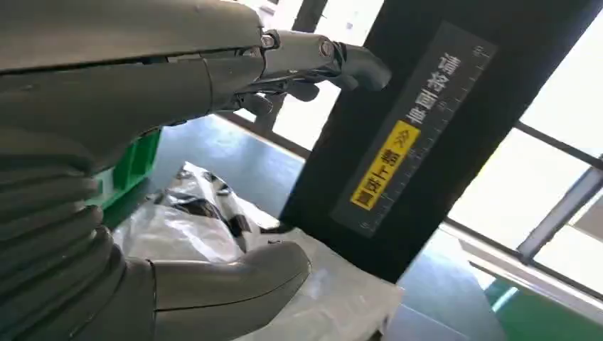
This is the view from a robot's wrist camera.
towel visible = N
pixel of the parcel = (x=334, y=299)
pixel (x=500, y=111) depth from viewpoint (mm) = 248
